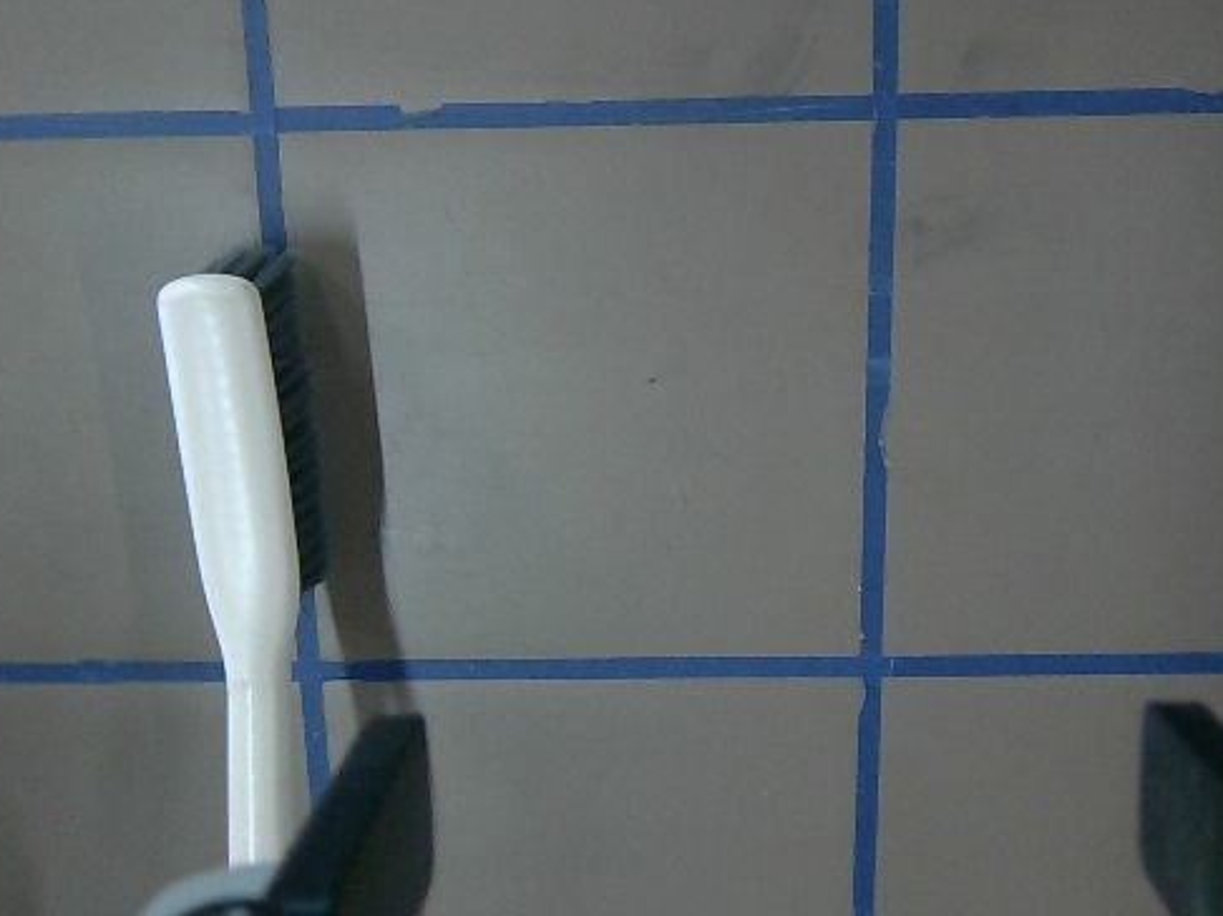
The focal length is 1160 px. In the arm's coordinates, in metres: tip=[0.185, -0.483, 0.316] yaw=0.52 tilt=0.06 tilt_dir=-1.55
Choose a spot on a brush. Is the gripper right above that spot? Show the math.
Brush: at (230, 323)
Going straight down, the gripper lands at: (747, 341)
Gap right in the picture ≈ -0.187 m
Gap up in the picture ≈ 0.020 m
Picture right, in the arm's axes = (cos(yaw), sin(yaw)) = (cos(0.52), sin(0.52)) = (0.868, 0.497)
Picture up, in the arm's axes = (-sin(yaw), cos(yaw)) = (-0.497, 0.868)
Move = gap right · picture right + gap up · picture up = -0.187 · (0.868, 0.497) + 0.020 · (-0.497, 0.868) = (-0.172, -0.076) m
Goal = tip + move = (0.185, -0.483) + (-0.172, -0.076) = (0.013, -0.559) m
Length of the move = √((-0.172)² + (-0.076)²) = 0.188 m
Lined up (within 0.02 m)? 0.188 ≥ 0.02, so no
